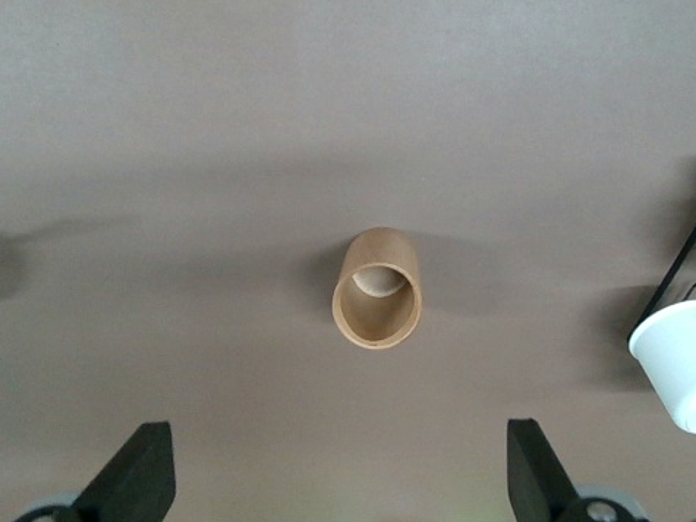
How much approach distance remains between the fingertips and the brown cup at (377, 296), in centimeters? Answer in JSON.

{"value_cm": 43.7}

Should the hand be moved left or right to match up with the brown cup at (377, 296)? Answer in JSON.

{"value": "right"}

